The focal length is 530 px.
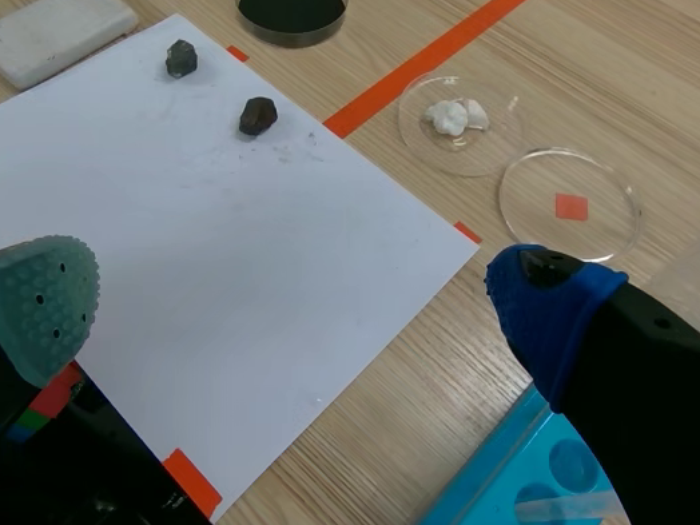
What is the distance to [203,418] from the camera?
0.266 metres

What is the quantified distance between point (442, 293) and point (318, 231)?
0.272 feet

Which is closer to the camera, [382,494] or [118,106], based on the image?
[382,494]

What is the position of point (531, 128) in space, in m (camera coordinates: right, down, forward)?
(0.128, -0.095, 0.369)

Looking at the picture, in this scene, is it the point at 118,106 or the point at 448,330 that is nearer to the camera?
the point at 448,330

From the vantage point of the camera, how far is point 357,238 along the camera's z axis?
12.60 inches

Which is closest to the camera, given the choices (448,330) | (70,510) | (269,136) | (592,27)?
(70,510)

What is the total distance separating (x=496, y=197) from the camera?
0.341 metres

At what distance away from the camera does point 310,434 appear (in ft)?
0.874

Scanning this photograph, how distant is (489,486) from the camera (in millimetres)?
252

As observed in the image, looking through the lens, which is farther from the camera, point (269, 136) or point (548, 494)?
point (269, 136)

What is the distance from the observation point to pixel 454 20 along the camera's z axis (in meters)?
0.417

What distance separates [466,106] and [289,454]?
0.251 m

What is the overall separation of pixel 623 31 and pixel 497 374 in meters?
0.322

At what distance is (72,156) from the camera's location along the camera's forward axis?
0.333 metres

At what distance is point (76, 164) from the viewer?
1.085ft

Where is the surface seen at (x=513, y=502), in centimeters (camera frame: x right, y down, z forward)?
(7.7, 11.4, 24.8)

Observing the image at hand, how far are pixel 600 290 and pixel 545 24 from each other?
1.338 ft

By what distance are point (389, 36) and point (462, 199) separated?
0.157 m

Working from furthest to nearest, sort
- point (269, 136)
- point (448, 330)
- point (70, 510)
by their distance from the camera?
point (269, 136) → point (448, 330) → point (70, 510)

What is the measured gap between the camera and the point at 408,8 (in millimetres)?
420

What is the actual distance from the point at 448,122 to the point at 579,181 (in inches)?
3.80

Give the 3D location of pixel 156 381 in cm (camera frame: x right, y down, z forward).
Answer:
(-10.1, 6.2, 27.3)
